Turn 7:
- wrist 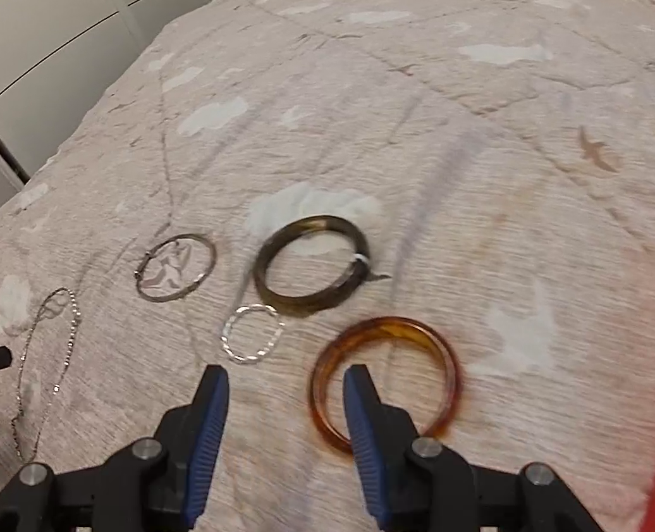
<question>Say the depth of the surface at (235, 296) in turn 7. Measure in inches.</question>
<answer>9.7</answer>
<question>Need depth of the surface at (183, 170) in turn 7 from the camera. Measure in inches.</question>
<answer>14.8</answer>
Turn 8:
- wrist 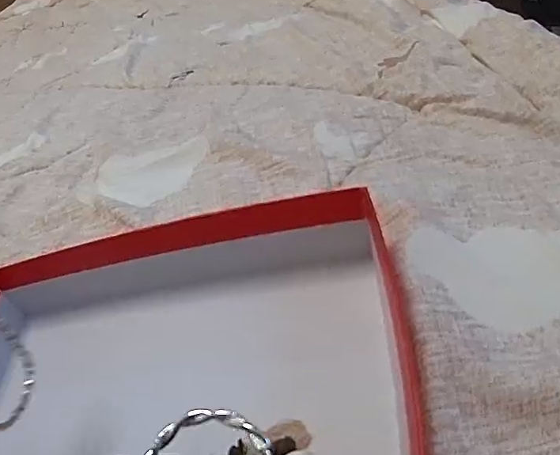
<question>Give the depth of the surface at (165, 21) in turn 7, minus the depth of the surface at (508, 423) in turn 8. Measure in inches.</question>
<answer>45.8</answer>
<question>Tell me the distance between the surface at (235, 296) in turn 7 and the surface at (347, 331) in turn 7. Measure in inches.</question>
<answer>3.3</answer>
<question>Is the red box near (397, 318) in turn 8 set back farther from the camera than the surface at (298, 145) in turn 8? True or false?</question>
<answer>False</answer>
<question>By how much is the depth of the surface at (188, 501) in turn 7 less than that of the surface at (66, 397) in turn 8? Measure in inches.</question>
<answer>5.5</answer>
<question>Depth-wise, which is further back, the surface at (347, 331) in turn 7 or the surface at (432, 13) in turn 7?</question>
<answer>surface at (432, 13) in turn 7</answer>
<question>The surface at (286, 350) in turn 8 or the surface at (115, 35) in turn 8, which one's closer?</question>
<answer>surface at (286, 350) in turn 8</answer>
